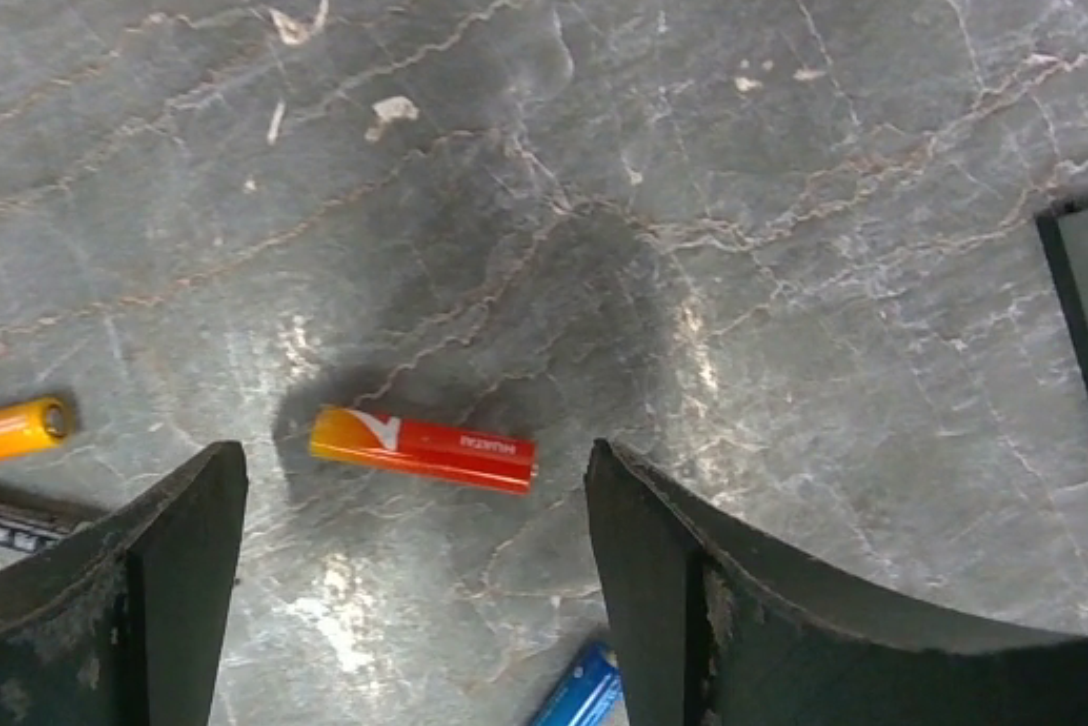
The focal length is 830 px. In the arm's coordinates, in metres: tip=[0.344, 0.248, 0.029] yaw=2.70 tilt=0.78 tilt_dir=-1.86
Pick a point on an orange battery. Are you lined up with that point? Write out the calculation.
Orange battery: at (348, 436)
Spot straight below the gripper: (419, 456)
Error right in the picture ≈ -0.014 m
Error up in the picture ≈ 0.003 m
Picture right, in the arm's axes = (cos(yaw), sin(yaw)) = (cos(2.70), sin(2.70)) = (-0.904, 0.427)
Picture up, in the arm's axes = (-sin(yaw), cos(yaw)) = (-0.427, -0.904)
Move = error right · picture right + error up · picture up = -0.014 · (-0.904, 0.427) + 0.003 · (-0.427, -0.904) = (0.011, -0.009) m
Goal = tip + move = (0.344, 0.248) + (0.011, -0.009) = (0.355, 0.239) m
Length of the move = √(0.011² + (-0.009)²) = 0.014 m
Lined up (within 0.02 m)? 0.014 < 0.02, so yes
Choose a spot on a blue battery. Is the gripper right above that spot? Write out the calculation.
Blue battery: at (586, 695)
Spot straight below the gripper: (419, 456)
Error right in the picture ≈ 0.032 m
Error up in the picture ≈ -0.048 m
Picture right, in the arm's axes = (cos(yaw), sin(yaw)) = (cos(2.70), sin(2.70)) = (-0.904, 0.427)
Picture up, in the arm's axes = (-sin(yaw), cos(yaw)) = (-0.427, -0.904)
Move = error right · picture right + error up · picture up = 0.032 · (-0.904, 0.427) + (-0.048) · (-0.427, -0.904) = (-0.008, 0.057) m
Goal = tip + move = (0.344, 0.248) + (-0.008, 0.057) = (0.336, 0.305) m
Length of the move = √((-0.008)² + 0.057²) = 0.058 m
Lined up (within 0.02 m)? 0.058 ≥ 0.02, so no
